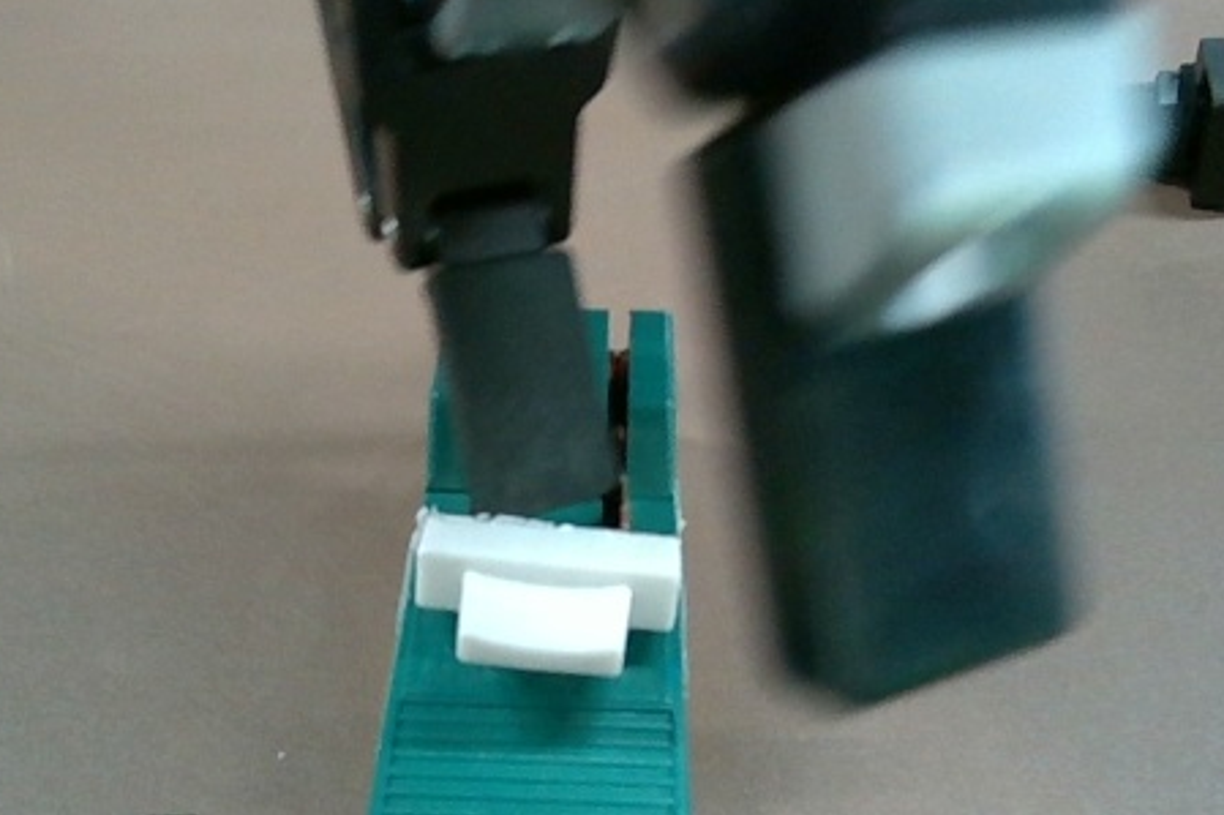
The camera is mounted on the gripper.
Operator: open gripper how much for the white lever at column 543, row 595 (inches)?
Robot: 0.4 in.
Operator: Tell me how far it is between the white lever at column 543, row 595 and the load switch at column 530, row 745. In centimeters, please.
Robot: 2.0 cm.
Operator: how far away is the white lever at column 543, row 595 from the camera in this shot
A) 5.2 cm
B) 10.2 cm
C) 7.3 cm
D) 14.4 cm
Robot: D) 14.4 cm
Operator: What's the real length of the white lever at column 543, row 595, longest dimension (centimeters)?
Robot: 2.2 cm.
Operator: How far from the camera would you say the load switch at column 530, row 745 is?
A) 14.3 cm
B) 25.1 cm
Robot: A) 14.3 cm
